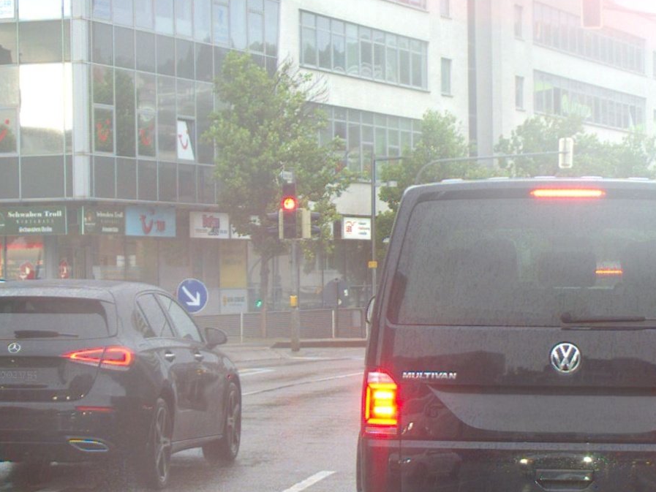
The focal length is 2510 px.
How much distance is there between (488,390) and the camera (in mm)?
10645

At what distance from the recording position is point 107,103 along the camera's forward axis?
261 feet

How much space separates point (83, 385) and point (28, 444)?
54 centimetres

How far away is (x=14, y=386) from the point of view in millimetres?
16570

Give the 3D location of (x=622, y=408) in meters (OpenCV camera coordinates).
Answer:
(1.25, 0.69, 10.60)

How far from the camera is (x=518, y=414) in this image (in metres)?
10.3

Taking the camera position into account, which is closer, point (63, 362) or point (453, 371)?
point (453, 371)

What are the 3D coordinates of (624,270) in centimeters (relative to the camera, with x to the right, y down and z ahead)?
(127, 11, 1067)

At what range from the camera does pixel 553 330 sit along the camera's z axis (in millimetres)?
10619

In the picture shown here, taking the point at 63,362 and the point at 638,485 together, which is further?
the point at 63,362

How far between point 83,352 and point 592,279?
654cm

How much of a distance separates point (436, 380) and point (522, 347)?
390 millimetres

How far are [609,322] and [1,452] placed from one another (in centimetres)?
690

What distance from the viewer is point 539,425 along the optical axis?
34.9 feet

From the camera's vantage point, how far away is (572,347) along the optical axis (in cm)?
1062

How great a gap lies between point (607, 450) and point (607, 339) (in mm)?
469

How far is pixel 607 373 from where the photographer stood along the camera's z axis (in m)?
10.6

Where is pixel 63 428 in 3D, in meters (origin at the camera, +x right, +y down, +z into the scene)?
(-1.74, 1.19, 16.45)

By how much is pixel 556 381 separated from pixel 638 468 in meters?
0.50

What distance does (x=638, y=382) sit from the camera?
10.6m
